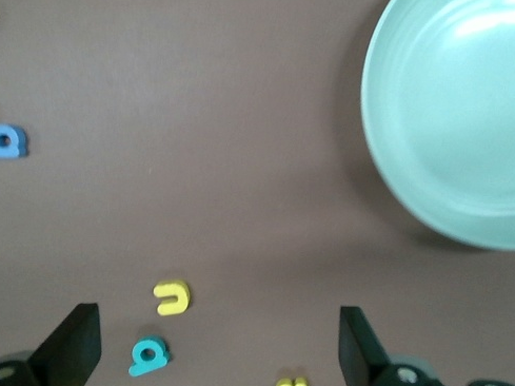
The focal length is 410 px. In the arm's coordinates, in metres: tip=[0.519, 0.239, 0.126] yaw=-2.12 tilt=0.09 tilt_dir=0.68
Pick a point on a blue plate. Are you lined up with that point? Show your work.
Blue plate: at (473, 78)
Spot straight below the gripper: (249, 234)
Gap right in the picture ≈ 0.150 m
Gap up in the picture ≈ 0.107 m
Picture right, in the arm's axes = (cos(yaw), sin(yaw)) = (cos(-2.12), sin(-2.12)) = (-0.522, -0.853)
Picture up, in the arm's axes = (-sin(yaw), cos(yaw)) = (0.853, -0.522)
Move = gap right × picture right + gap up × picture up = 0.150 × (-0.522, -0.853) + 0.107 × (0.853, -0.522) = (0.013, -0.184) m
Goal = tip + move = (0.519, 0.239) + (0.013, -0.184) = (0.532, 0.055) m
Distance to move = √(0.013² + (-0.184)²) = 0.184 m
Lined up (within 0.02 m)? 0.184 ≥ 0.02, so no
